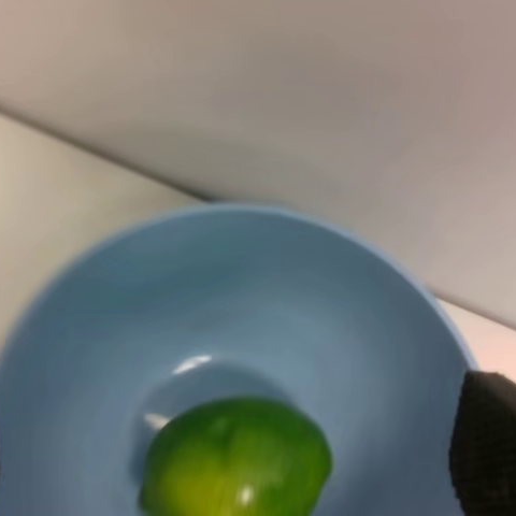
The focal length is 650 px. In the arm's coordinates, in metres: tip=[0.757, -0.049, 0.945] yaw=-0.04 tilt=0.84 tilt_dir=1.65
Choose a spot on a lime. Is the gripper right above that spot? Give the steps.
Lime: pixel (235, 457)
Spot straight below the gripper: (267, 499)
Error right in the image ≈ -0.011 m
Error up in the image ≈ 0.015 m
Image right, in the arm's axes = (cos(yaw), sin(yaw)) = (cos(-0.04), sin(-0.04)) = (0.999, -0.040)
Image up, in the arm's axes = (-sin(yaw), cos(yaw)) = (0.040, 0.999)
Move = error right * image right + error up * image up = -0.011 * (0.999, -0.040) + 0.015 * (0.040, 0.999) = (-0.010, 0.015) m
Goal = tip + move = (0.757, -0.049) + (-0.010, 0.015) = (0.747, -0.034) m
Length of the move = sqrt((-0.010)^2 + 0.015^2) = 0.018 m
Lined up (within 0.02 m)? 0.018 < 0.02, so yes
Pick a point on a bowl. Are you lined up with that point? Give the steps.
Bowl: pixel (83, 323)
Spot straight below the gripper: (267, 499)
Error right in the image ≈ -0.081 m
Error up in the image ≈ 0.078 m
Image right, in the arm's axes = (cos(yaw), sin(yaw)) = (cos(-0.04), sin(-0.04)) = (0.999, -0.040)
Image up, in the arm's axes = (-sin(yaw), cos(yaw)) = (0.040, 0.999)
Move = error right * image right + error up * image up = -0.081 * (0.999, -0.040) + 0.078 * (0.040, 0.999) = (-0.078, 0.081) m
Goal = tip + move = (0.757, -0.049) + (-0.078, 0.081) = (0.679, 0.032) m
Length of the move = sqrt((-0.078)^2 + 0.081^2) = 0.112 m
Lined up (within 0.02 m)? 0.112 >= 0.02, so no
